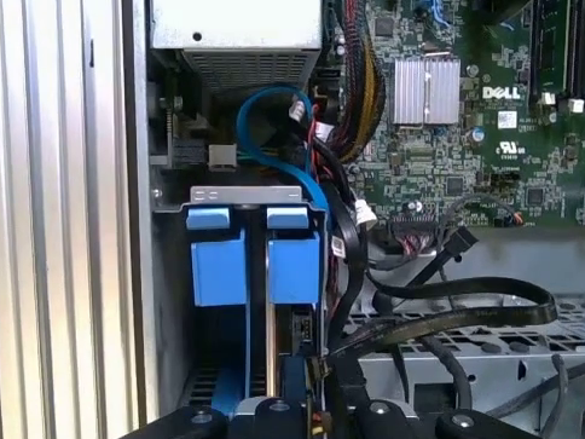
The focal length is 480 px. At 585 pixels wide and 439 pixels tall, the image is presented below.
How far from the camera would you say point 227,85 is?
9.27 inches

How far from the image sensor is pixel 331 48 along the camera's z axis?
313 mm

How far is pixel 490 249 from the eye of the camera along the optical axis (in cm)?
35.2

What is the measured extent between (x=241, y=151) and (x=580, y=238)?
10.49 inches

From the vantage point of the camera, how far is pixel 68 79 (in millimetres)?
329

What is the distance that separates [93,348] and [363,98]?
25.9cm

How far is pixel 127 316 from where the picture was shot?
1.135 ft

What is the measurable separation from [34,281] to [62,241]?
0.117 ft

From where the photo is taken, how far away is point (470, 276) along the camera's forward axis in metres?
0.353

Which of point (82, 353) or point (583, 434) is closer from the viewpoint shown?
point (583, 434)

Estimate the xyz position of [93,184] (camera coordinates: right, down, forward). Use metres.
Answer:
(-0.141, -0.025, 0.335)

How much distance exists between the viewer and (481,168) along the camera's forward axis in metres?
0.333

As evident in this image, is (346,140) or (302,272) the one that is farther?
(346,140)

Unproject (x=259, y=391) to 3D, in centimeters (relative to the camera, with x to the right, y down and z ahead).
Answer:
(-1.7, 8.5, 23.4)

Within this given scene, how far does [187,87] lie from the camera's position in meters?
0.212

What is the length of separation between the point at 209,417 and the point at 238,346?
223 mm

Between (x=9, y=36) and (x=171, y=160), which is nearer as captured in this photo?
(x=171, y=160)
